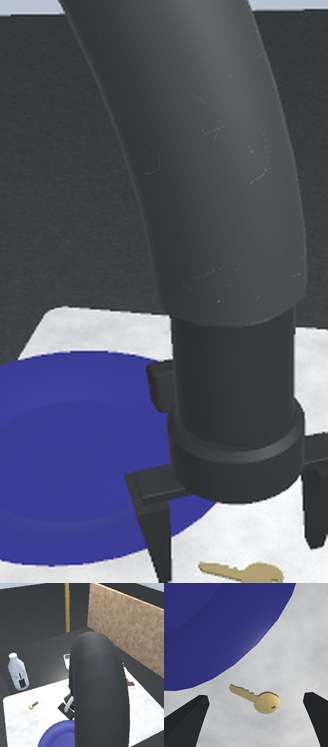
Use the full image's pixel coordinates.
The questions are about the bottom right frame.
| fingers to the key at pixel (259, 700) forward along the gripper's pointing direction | 0.6 cm |
